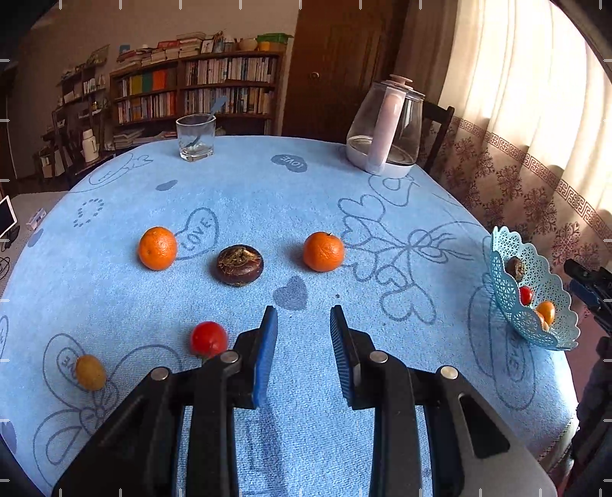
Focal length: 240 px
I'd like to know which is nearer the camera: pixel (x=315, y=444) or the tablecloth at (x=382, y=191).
Pixel (x=315, y=444).
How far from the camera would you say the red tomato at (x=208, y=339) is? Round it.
Approximately 5 inches.
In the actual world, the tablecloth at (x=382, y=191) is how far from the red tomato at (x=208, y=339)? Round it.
Approximately 13 inches.
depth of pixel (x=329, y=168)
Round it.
Approximately 16 inches.
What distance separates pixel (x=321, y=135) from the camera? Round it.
Approximately 73 inches.
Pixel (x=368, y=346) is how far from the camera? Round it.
Approximately 3 inches.
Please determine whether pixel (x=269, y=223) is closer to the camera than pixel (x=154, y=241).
Nope.
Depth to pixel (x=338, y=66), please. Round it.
Approximately 57 inches.
